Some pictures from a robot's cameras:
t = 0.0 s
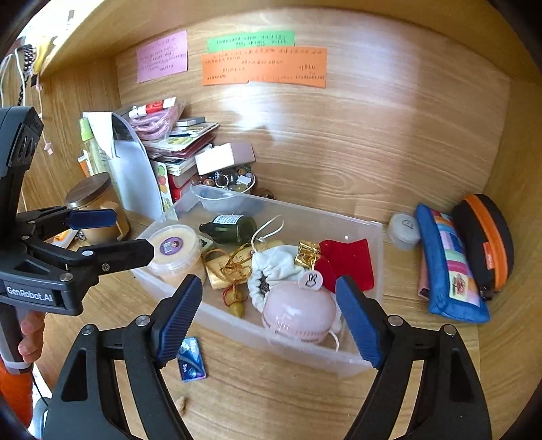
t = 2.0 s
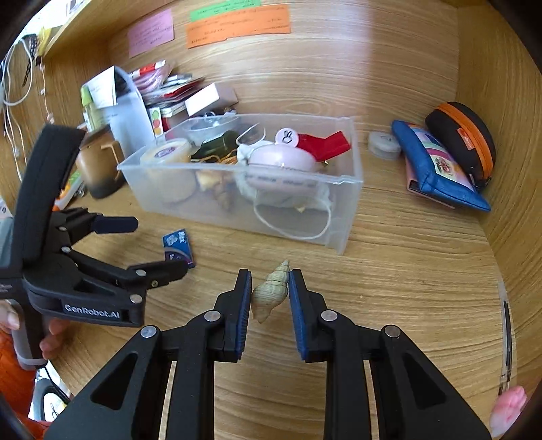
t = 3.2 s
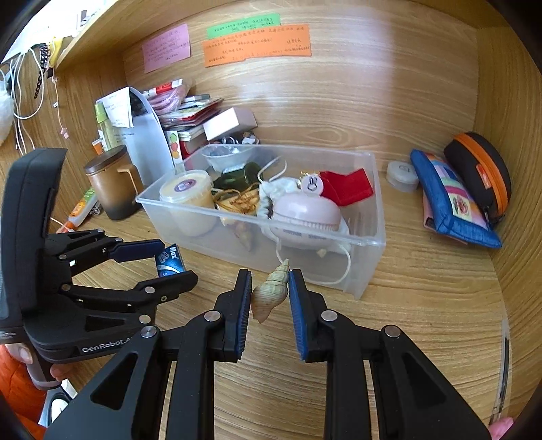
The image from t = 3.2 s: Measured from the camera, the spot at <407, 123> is 27.4 cm away.
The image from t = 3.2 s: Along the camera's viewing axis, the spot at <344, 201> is 19.4 cm out.
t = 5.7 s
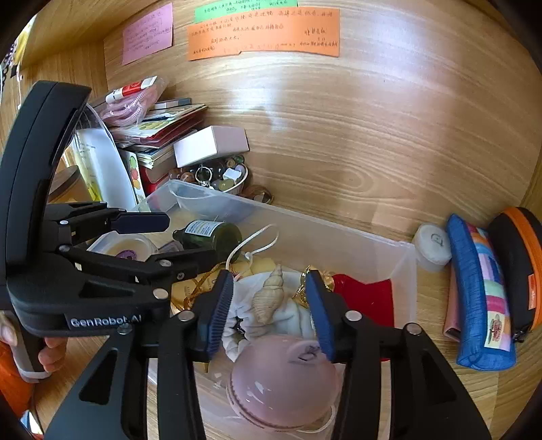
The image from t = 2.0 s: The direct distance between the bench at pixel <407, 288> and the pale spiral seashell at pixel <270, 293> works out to 12.4 cm.
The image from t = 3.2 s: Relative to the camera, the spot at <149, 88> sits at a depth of 37.3 cm.
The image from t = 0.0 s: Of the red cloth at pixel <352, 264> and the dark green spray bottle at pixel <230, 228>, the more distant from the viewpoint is the dark green spray bottle.
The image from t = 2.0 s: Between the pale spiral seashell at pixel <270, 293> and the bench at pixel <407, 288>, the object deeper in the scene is the bench.
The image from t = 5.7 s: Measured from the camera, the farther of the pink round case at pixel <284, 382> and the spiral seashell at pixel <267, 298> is the spiral seashell.
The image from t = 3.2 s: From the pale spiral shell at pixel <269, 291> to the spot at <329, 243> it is 5.9 cm.
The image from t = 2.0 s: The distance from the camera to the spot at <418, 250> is 17.2 cm.
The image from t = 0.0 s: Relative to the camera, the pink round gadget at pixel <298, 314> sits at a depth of 14.6 cm.
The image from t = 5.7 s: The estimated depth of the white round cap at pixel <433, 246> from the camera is 20.2 cm.
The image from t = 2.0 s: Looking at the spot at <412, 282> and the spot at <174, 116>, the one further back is the spot at <174, 116>.
